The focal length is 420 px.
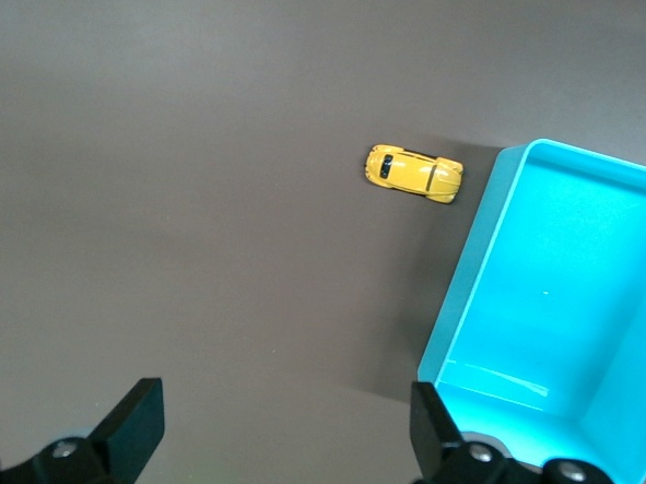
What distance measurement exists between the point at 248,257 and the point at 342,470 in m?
0.330

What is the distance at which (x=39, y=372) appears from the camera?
592 millimetres

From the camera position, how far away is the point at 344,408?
56.8cm

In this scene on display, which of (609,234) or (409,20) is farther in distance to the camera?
(609,234)

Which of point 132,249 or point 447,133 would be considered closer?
point 447,133

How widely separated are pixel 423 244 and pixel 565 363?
236 millimetres

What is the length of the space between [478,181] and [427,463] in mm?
413

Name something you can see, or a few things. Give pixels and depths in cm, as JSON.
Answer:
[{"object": "bin", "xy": [460, 274], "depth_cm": 46.8}, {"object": "car", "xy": [414, 175], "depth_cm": 45.7}]

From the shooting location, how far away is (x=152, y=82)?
0.485 meters

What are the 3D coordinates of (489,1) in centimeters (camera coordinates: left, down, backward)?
(-17.5, -25.3, -44.0)

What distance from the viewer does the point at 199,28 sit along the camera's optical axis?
467 millimetres

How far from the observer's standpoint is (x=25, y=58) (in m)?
0.489

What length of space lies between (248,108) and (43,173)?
276 millimetres

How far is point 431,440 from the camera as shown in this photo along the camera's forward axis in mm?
120

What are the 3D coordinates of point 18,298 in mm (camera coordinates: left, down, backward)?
(415, 77, -567)

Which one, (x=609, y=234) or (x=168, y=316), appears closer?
(x=609, y=234)

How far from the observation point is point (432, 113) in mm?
472

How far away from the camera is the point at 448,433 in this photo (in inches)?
4.55
